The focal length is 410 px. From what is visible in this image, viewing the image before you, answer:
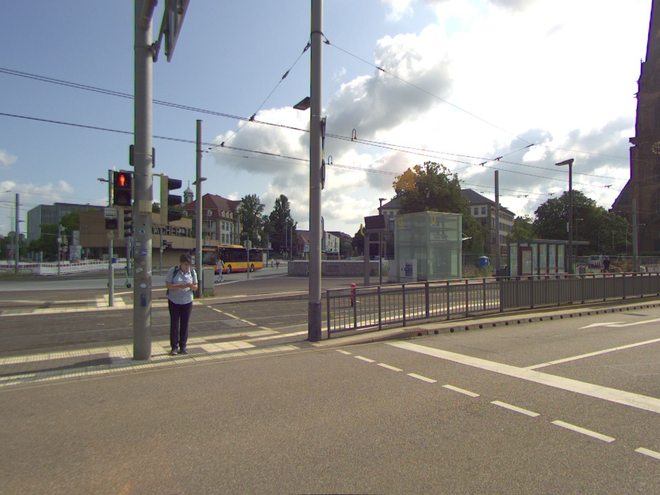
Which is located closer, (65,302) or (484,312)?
(484,312)

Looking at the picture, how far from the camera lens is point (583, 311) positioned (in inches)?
488

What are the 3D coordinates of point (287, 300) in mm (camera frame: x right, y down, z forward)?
(-1693, 2010, 16182)

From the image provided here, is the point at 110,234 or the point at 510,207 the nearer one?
the point at 510,207

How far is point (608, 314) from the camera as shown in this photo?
1177cm

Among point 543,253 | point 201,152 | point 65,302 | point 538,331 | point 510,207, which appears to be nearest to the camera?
point 201,152

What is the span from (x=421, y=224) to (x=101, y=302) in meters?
18.5

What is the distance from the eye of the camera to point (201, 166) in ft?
24.5

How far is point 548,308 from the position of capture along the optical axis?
1219 cm

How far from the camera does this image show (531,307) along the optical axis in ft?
38.7

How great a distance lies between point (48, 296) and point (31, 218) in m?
28.7

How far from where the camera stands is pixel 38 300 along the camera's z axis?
1440cm

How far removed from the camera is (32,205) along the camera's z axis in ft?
124

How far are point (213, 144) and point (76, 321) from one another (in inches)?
262

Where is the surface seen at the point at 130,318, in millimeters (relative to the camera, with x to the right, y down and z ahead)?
(-5459, 1858, 11230)

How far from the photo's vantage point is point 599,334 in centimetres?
847

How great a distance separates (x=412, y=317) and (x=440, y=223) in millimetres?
16596

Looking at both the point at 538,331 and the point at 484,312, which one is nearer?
the point at 538,331

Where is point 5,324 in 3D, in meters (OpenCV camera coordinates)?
(-8.05, 1.85, 10.24)

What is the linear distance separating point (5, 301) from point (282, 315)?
9739 millimetres

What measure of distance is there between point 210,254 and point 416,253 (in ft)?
67.8

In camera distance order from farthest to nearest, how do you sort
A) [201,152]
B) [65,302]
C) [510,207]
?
1. [510,207]
2. [65,302]
3. [201,152]

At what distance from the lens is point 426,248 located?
2558 centimetres
